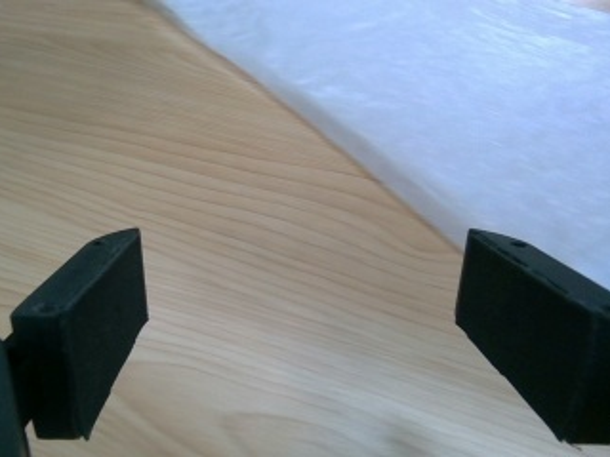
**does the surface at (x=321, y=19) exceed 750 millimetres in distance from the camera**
No

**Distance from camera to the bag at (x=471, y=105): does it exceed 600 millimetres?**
No

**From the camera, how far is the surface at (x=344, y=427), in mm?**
Approx. 134 millimetres

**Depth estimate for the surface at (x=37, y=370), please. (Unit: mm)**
Approx. 62 millimetres

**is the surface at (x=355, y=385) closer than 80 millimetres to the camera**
No

